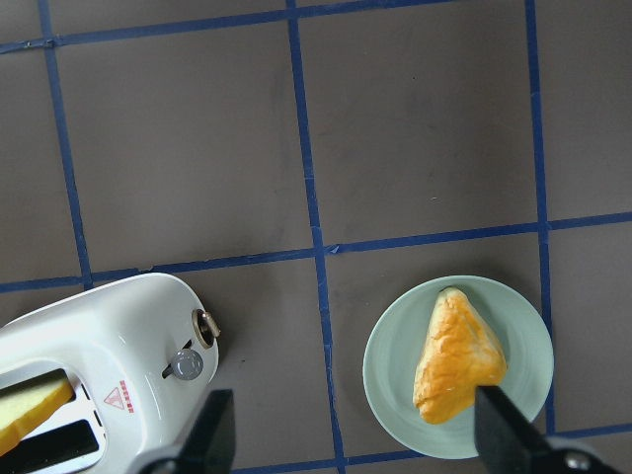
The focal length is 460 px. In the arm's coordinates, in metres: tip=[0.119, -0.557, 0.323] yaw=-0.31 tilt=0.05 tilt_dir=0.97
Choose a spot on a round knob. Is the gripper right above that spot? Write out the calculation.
Round knob: at (188, 364)
Going straight down, the gripper lands at: (325, 273)
Offset right in the image ≈ -0.109 m
Offset up in the image ≈ -0.047 m
Image right, in the arm's axes = (cos(yaw), sin(yaw)) = (cos(-0.31), sin(-0.31)) = (0.952, -0.305)
Image up, in the arm's axes = (-sin(yaw), cos(yaw)) = (0.305, 0.952)
Move = offset right * image right + offset up * image up = -0.109 * (0.952, -0.305) + (-0.047) * (0.305, 0.952) = (-0.118, -0.011) m
Target = tip + move = (0.119, -0.557) + (-0.118, -0.011) = (0.001, -0.568) m
Distance to move = sqrt((-0.118)^2 + (-0.011)^2) = 0.119 m
Lined up (within 0.02 m)? 0.119 >= 0.02, so no
